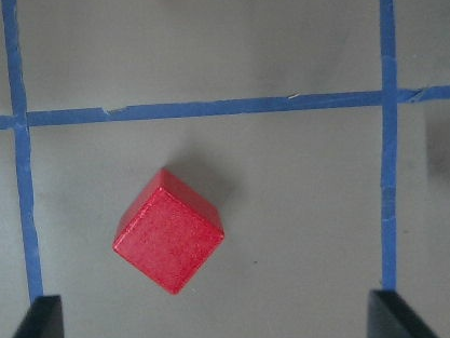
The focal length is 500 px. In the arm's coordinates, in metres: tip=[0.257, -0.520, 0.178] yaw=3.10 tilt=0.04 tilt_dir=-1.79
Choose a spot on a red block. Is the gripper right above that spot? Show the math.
Red block: at (168, 233)
Where the gripper would land: (194, 202)
Gap right in the picture ≈ -0.015 m
Gap up in the picture ≈ -0.016 m
Picture right, in the arm's axes = (cos(yaw), sin(yaw)) = (cos(3.10), sin(3.10)) = (-0.999, 0.042)
Picture up, in the arm's axes = (-sin(yaw), cos(yaw)) = (-0.042, -0.999)
Move = gap right · picture right + gap up · picture up = -0.015 · (-0.999, 0.042) + (-0.016) · (-0.042, -0.999) = (0.016, 0.015) m
Target = tip + move = (0.257, -0.520) + (0.016, 0.015) = (0.273, -0.505) m
Length of the move = √(0.016² + 0.015²) = 0.022 m
Lined up (within 0.02 m)? 0.022 ≥ 0.02, so no
